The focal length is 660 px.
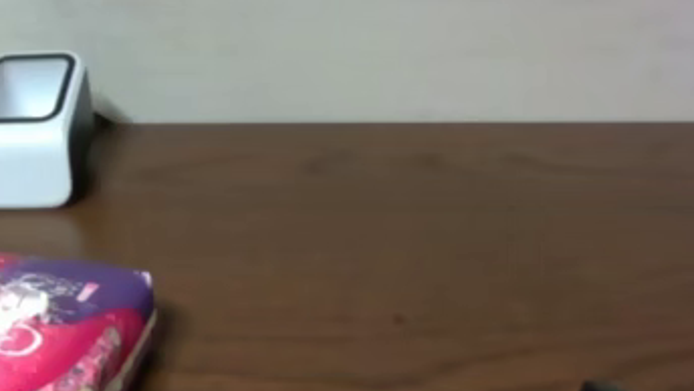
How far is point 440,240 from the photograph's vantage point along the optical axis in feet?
1.44

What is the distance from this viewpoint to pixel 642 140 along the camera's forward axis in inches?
23.09

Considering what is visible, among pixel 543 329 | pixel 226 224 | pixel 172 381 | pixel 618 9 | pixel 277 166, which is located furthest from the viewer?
pixel 618 9

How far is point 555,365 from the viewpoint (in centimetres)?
34.7

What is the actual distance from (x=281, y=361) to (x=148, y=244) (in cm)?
14.2

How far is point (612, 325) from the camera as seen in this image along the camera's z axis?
1.234 feet

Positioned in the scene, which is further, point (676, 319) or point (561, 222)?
point (561, 222)

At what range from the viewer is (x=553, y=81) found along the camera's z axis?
595 millimetres

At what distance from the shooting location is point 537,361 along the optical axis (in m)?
0.35

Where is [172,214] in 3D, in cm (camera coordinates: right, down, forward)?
(-12.6, 1.4, 45.7)

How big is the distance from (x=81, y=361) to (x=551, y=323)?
248 mm

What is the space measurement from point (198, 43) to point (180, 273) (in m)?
0.24

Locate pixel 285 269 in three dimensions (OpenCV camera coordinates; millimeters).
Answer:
(-39, 46, 405)

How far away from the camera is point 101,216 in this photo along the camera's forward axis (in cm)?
45.1

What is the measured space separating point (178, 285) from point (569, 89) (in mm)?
386

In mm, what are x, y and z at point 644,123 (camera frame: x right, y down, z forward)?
(249, -60, 616)

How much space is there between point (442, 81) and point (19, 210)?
1.200 feet

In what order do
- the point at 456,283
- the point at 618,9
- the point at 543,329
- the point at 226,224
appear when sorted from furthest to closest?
the point at 618,9 → the point at 226,224 → the point at 456,283 → the point at 543,329

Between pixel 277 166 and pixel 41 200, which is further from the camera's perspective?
pixel 277 166

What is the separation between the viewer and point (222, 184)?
1.625 ft

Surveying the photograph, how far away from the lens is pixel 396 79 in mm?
586

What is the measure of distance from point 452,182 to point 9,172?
1.066 feet
